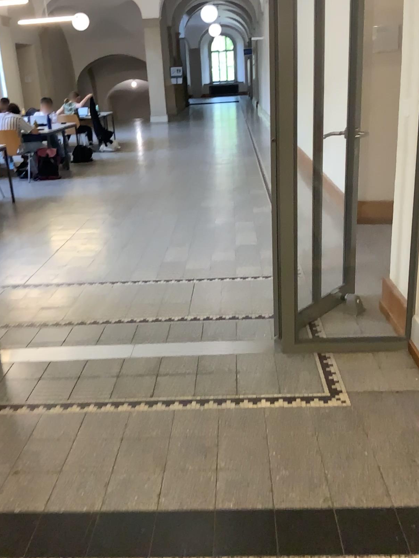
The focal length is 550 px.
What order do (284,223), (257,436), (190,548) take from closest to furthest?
(190,548) → (257,436) → (284,223)

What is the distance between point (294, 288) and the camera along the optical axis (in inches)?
114

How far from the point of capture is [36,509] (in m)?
1.99

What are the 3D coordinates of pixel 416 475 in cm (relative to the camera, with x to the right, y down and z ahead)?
(75, 71, 205)

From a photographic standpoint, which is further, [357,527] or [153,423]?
[153,423]

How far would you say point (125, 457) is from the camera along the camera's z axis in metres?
2.23

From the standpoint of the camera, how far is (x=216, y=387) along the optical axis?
2.67 meters

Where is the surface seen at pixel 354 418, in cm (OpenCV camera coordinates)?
(61, 59, 239)

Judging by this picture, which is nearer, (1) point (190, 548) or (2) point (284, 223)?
(1) point (190, 548)

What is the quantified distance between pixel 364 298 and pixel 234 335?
892mm

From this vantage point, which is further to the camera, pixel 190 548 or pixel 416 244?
pixel 416 244

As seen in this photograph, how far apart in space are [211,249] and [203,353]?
5.84 feet

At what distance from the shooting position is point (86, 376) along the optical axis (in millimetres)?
2834

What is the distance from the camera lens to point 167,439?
7.63 feet

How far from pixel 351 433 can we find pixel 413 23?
70.7 inches

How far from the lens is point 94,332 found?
11.0ft

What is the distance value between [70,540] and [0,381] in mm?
1186

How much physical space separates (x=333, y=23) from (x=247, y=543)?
2.99m

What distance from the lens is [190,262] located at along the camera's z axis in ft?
14.5

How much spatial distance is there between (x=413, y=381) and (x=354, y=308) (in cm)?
77

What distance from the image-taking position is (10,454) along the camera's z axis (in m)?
2.27

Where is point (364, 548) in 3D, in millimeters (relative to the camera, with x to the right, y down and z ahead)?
(481, 834, 1763)

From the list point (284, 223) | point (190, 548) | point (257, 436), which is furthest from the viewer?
point (284, 223)
